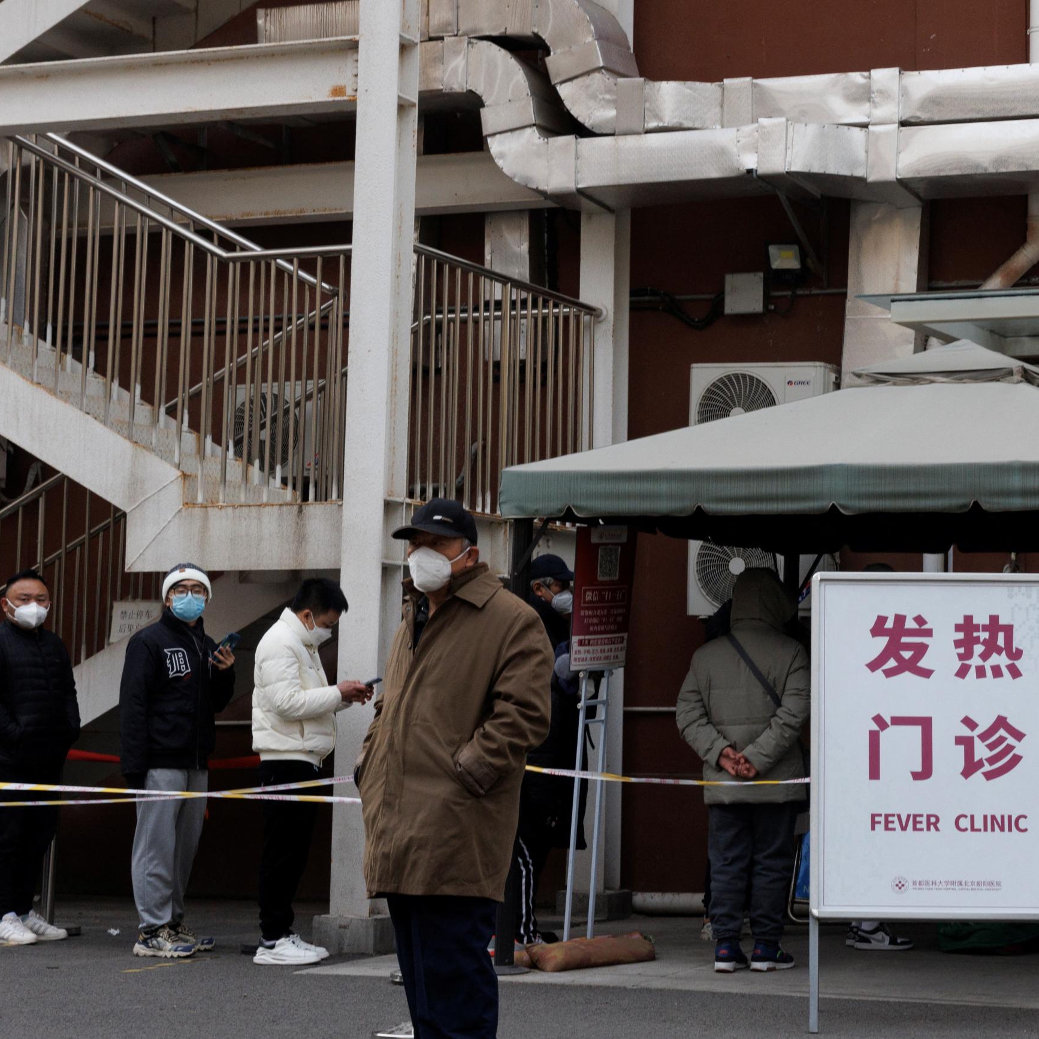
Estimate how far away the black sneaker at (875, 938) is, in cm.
950.0
